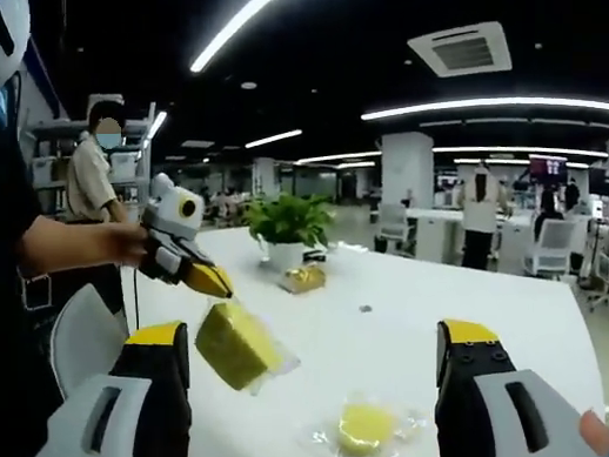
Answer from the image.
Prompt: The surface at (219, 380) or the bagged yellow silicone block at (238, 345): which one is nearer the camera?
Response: bagged yellow silicone block at (238, 345)

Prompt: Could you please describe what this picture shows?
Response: A gripper's view of a white table in a busy open-plan office, with yellow items in clear wrapping, a potted plant, and a person at the left using a hand-held gripper.

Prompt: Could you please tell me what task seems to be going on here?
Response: Someone seems to be using hand-held grippers to pick up or move wrapped yellow items on a table.

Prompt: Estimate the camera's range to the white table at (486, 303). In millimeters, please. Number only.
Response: 600

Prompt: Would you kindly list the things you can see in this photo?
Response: I can see grippers, a white table, yellow items in clear wrapping, a gold-coloured packet, a potted plant, chairs, desks, shelves, ceiling lights and several people.

